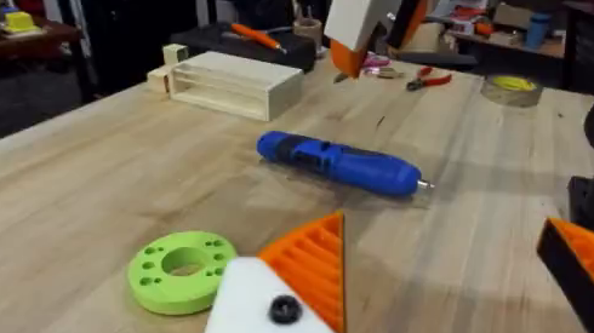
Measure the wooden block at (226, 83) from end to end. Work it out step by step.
True span ≈ 20.6 cm
Endpoints: (171, 72), (298, 98)
Apparent span = √((298 - 171)² + (98 - 72)²) = 130 px
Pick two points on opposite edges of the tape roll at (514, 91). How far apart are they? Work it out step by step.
True span ≈ 10.1 cm
Endpoints: (483, 88), (541, 94)
Apparent span = √((541 - 483)² + (94 - 88)²) = 58 px
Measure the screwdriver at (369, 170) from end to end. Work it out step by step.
True span ≈ 22.3 cm
Endpoints: (257, 142), (433, 186)
Apparent span = √((433 - 257)² + (186 - 142)²) = 181 px
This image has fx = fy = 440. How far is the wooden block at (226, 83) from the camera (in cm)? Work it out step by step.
Distance = focal length · true span / apparent span = 440 · 20.6 / 130 = 69.7 cm
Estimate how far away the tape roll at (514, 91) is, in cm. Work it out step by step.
Distance = focal length · true span / apparent span = 440 · 10.1 / 58 = 76.6 cm
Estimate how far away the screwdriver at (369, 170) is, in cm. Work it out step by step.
Distance = focal length · true span / apparent span = 440 · 22.3 / 181 = 54.2 cm
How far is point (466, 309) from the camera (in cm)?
37.8
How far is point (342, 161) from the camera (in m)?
0.509
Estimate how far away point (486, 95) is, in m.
0.817
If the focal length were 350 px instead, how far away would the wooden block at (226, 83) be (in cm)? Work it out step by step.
Distance = focal length · true span / apparent span = 350 · 20.6 / 130 = 55.5 cm
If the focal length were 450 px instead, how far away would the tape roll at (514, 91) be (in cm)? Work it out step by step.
Distance = focal length · true span / apparent span = 450 · 10.1 / 58 = 78.4 cm
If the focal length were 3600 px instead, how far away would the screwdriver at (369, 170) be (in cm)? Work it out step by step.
Distance = focal length · true span / apparent span = 3600 · 22.3 / 181 = 443.5 cm
